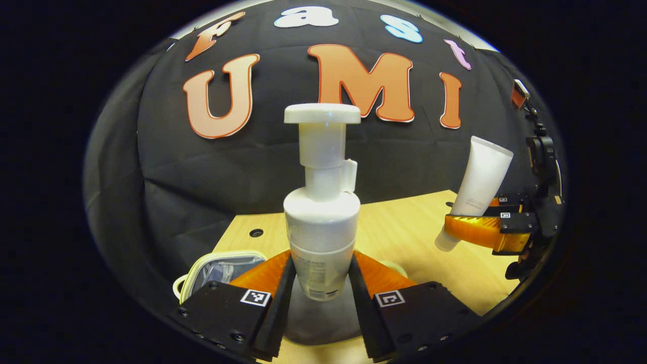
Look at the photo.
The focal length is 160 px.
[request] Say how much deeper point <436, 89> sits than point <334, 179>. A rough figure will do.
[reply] Looks like 346 millimetres.
